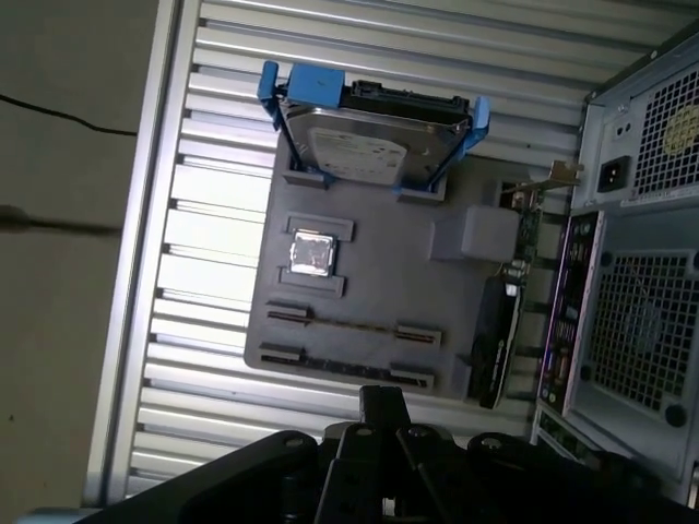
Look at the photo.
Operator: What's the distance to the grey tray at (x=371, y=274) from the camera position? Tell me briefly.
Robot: The depth is 0.366 m.
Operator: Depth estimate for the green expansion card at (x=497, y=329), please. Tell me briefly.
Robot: 0.297 m from the camera.
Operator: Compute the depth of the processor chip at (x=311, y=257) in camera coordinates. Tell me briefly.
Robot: 0.354 m or so.
